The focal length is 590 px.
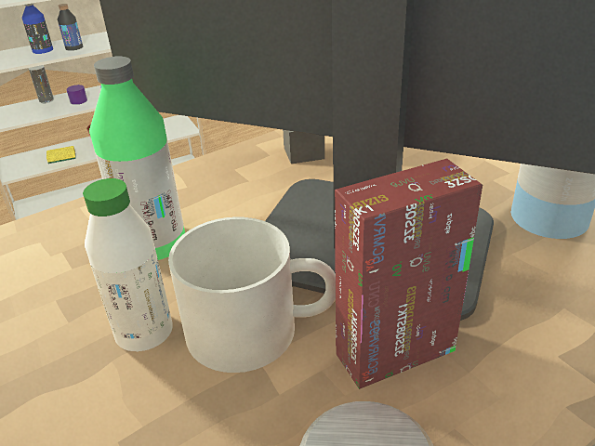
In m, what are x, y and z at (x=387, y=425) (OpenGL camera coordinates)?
(0.057, -0.128, -0.372)

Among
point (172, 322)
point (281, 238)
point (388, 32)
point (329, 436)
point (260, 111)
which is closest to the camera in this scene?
point (329, 436)

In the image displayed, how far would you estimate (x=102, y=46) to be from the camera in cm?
205.3

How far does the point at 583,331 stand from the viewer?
47.6 centimetres

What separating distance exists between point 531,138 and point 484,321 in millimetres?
153

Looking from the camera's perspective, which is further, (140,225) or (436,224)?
(140,225)

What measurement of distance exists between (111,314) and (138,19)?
0.264 metres

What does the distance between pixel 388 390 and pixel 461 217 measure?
0.474ft

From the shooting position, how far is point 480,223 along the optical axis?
584 mm

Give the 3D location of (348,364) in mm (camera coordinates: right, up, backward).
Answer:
(38, -107, -446)

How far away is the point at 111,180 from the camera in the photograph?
1.396ft

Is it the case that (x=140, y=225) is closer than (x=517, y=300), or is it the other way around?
(x=140, y=225)

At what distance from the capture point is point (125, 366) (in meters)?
0.466

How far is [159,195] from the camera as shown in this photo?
539mm

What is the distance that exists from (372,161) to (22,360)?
0.329 m

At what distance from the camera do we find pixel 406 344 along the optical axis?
1.417 ft

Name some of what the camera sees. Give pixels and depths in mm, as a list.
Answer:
- box [402, 268]: 384 mm
- bottle [125, 268]: 429 mm
- mug [246, 312]: 422 mm

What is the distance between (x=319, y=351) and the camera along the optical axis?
1.543ft
